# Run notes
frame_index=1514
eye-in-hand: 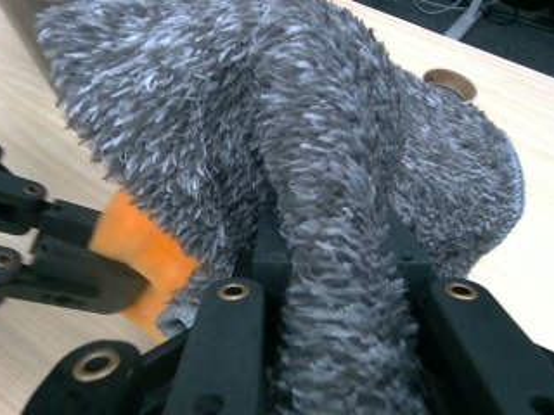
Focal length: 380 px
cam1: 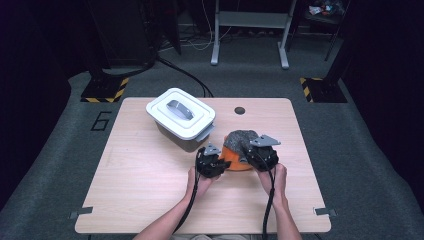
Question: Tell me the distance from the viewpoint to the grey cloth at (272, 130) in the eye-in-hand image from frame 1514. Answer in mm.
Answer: 82 millimeters.

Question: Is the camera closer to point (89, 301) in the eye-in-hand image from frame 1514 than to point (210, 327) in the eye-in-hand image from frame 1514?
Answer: No.

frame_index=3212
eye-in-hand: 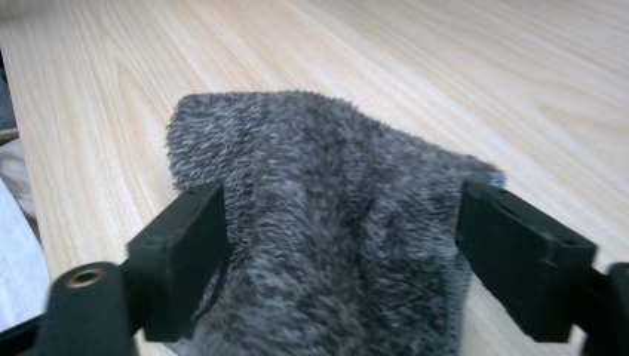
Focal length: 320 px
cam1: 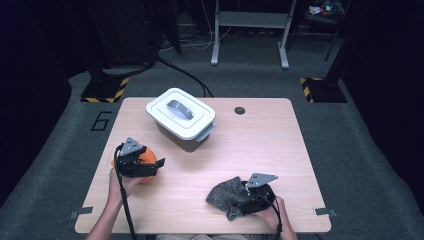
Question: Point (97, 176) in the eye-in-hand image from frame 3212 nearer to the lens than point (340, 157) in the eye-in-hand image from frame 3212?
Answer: No.

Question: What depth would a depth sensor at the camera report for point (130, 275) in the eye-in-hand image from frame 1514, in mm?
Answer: 135 millimeters.

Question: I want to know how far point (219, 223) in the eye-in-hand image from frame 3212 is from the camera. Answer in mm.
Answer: 88 millimeters.

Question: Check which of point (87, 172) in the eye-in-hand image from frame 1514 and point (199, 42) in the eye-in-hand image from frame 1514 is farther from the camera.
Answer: Point (87, 172) in the eye-in-hand image from frame 1514.

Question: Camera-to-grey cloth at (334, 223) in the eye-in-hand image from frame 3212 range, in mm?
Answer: 101 millimeters.

